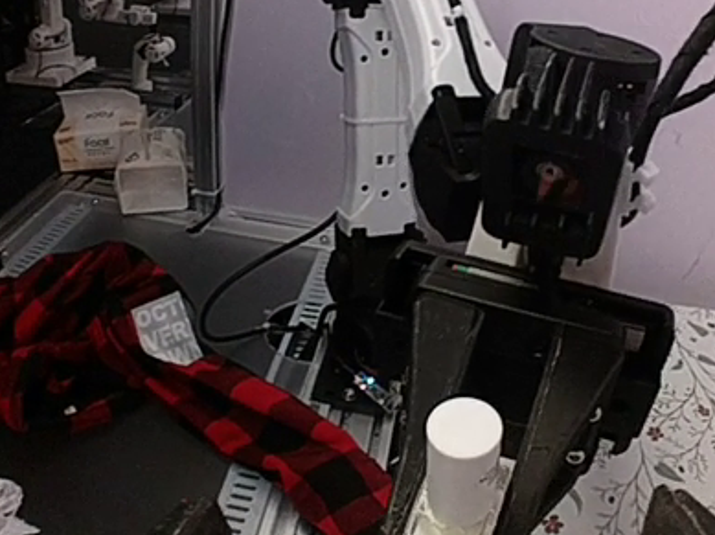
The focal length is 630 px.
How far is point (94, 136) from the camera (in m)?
0.852
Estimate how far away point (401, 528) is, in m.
0.143
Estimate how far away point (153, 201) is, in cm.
79.2
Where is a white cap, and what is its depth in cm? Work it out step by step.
Position in the image: (464, 429)
Edge pixels: (427, 461), (497, 463)
Size in pixels = √((497 − 427)² + (463 − 461)²) = 70 px
Real size ≈ 1.4 cm
Distance = focal length × real size / size in pixels = 630 × 1.4 / 70 = 12.6 cm
